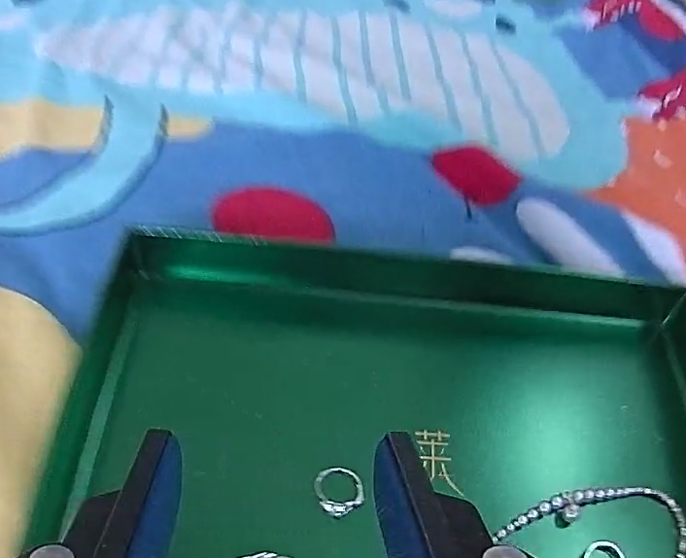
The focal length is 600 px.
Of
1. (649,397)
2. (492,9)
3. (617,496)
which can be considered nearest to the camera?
(617,496)

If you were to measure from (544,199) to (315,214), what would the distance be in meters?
0.136

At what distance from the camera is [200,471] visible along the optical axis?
23.0 cm

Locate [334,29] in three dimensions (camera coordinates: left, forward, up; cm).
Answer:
(0.4, 50.2, 22.2)

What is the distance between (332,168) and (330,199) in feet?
0.091

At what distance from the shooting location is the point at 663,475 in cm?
24.9

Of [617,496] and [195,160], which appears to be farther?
[195,160]

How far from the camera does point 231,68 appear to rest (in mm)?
437

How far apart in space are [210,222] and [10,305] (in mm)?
117

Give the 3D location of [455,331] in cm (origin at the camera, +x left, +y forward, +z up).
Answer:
(-5.6, 29.3, -2.6)

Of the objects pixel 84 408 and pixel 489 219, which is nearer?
pixel 84 408

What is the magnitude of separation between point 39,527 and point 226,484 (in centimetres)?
7.7

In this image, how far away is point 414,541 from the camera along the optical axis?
8.9cm

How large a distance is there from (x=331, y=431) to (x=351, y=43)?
354 mm

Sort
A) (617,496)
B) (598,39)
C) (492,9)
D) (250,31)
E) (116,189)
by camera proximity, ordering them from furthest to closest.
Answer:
(492,9), (598,39), (250,31), (116,189), (617,496)

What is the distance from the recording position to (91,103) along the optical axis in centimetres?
39.9

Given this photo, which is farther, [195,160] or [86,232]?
[195,160]

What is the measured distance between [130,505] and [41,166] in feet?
1.061

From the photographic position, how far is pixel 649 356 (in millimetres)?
297

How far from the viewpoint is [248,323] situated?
28.3cm

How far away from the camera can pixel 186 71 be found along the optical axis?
433 mm

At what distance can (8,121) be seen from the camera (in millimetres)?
383

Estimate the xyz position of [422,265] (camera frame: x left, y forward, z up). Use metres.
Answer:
(-0.038, 0.287, 0.006)
